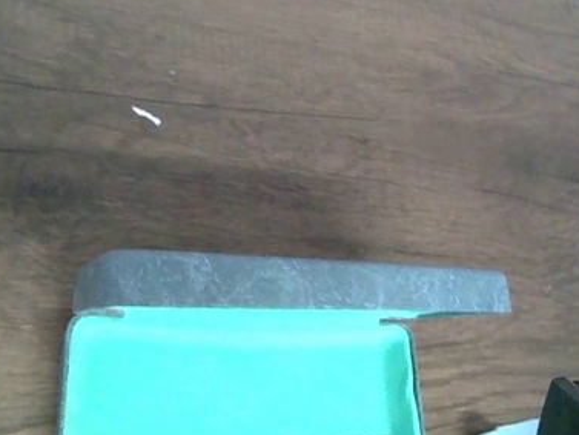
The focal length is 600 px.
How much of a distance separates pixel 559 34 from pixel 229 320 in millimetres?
350

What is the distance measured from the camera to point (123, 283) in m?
0.172

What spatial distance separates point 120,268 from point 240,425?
0.386 feet

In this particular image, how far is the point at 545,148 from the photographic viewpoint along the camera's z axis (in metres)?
0.410

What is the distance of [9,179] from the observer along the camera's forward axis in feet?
0.814

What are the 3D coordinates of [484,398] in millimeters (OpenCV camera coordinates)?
(103, 96, 325)

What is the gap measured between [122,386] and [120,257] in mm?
91

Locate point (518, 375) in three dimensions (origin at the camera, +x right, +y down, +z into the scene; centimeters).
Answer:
(12.6, 8.7, 33.9)

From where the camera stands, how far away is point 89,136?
270 millimetres

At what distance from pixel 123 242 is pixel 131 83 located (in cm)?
8.0

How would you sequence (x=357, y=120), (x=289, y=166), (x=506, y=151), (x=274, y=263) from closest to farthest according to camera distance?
(x=274, y=263)
(x=289, y=166)
(x=357, y=120)
(x=506, y=151)

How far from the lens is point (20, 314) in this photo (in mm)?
235

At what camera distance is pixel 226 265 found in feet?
0.617

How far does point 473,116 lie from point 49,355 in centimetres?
28.7

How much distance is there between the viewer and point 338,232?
315 mm

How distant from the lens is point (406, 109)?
0.363 m

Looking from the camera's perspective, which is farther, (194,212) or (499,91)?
(499,91)

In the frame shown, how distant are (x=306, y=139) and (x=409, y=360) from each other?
0.407 feet

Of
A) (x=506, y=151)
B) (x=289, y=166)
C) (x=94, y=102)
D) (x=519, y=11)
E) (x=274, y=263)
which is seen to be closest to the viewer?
(x=274, y=263)

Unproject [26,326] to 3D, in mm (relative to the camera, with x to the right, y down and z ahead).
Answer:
(-105, 43, 235)

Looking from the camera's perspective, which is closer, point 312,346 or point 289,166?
point 312,346

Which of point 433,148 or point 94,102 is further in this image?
point 433,148

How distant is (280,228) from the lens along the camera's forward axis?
300 millimetres
